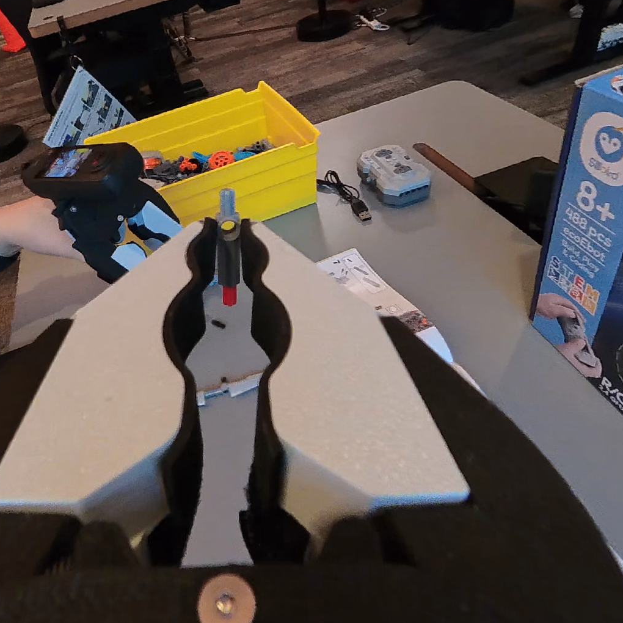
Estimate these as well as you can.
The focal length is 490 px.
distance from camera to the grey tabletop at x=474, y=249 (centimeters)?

roughly 56.0 cm

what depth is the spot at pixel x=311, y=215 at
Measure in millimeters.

roughly 633 mm

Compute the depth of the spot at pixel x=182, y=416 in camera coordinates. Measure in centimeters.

roughly 7.5 cm

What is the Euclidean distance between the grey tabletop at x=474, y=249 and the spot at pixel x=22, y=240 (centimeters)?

roughly 46.5 cm

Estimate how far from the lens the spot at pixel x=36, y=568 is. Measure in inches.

roughly 2.2 in

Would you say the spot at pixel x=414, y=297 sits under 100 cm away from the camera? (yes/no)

yes

